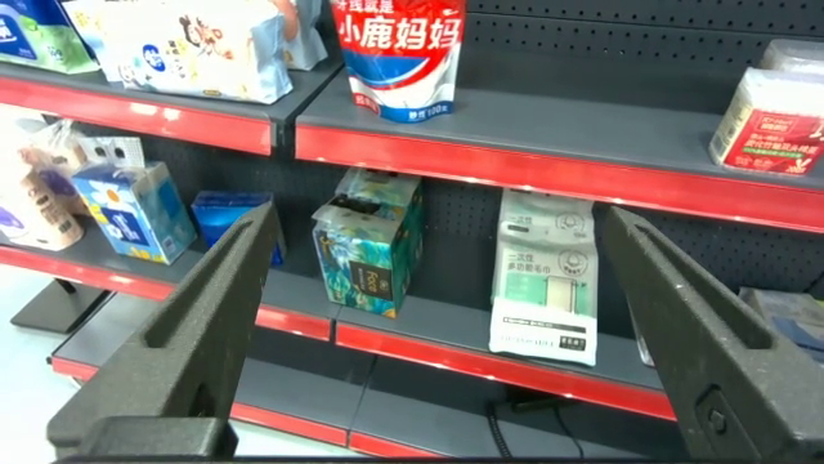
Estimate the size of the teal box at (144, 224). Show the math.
True span: about 20.0 cm
Edges: (115, 166), (164, 263)
Apparent span = sqrt((164 - 115)^2 + (263 - 166)^2) = 109 px
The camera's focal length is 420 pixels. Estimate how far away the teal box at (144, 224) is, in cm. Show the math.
Depth = focal length * true span / apparent span = 420 * 20.0 / 109 = 77.1 cm
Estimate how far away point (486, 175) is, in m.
0.464
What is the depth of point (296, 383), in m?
1.031
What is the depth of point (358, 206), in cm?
68.8
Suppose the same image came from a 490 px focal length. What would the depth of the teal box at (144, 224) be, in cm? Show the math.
Depth = focal length * true span / apparent span = 490 * 20.0 / 109 = 89.9 cm
